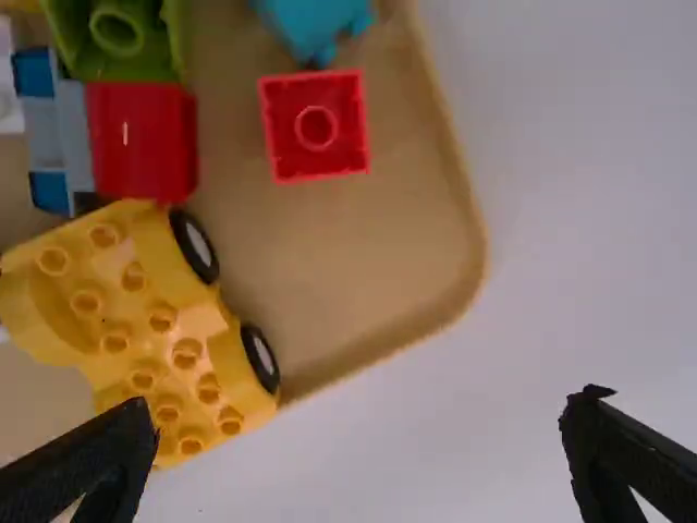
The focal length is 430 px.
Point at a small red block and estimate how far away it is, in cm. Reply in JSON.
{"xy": [315, 128], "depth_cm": 13.4}
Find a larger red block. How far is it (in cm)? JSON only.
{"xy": [143, 141], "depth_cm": 12.2}
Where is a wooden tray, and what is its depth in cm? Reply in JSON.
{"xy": [377, 245], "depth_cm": 17.2}
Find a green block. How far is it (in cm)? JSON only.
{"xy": [119, 34], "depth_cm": 11.9}
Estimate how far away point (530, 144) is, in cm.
17.6
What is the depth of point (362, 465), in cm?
20.8
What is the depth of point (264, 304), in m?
0.170
